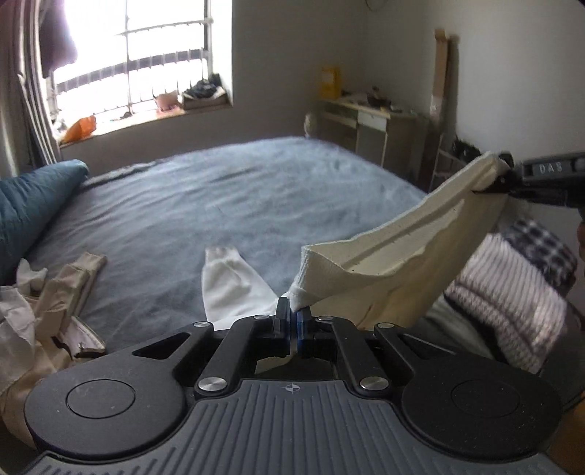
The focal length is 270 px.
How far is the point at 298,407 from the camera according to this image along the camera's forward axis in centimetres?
5.4

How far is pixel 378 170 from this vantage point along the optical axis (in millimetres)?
1169

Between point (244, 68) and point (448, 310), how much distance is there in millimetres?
1969

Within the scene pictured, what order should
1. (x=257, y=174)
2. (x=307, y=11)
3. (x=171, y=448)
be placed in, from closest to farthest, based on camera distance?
(x=171, y=448) → (x=257, y=174) → (x=307, y=11)

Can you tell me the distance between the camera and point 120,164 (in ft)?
5.225

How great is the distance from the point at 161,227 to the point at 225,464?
819 mm

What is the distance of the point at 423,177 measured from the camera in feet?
5.646

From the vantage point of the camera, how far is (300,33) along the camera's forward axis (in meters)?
1.662

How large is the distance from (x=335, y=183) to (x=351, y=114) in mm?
1065

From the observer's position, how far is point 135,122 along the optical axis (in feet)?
5.231

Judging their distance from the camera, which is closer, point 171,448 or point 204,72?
point 171,448

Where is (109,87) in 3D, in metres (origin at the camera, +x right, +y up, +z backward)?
(-1.638, 1.359, -1.713)

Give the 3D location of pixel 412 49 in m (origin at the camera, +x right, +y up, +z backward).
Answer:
(0.854, 1.404, -1.507)

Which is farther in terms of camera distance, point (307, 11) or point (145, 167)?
point (307, 11)

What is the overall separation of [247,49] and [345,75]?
0.835m

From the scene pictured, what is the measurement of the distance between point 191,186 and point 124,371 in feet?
3.329

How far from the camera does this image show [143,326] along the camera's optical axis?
0.480 m

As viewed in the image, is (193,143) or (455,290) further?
(193,143)

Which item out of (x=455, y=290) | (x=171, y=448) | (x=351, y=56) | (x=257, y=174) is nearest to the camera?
(x=171, y=448)

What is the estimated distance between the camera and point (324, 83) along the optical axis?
1.877 m

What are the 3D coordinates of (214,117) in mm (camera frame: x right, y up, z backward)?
(-589, 896, -1791)

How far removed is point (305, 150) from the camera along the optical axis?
1.321 m

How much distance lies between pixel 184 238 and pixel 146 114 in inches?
68.59
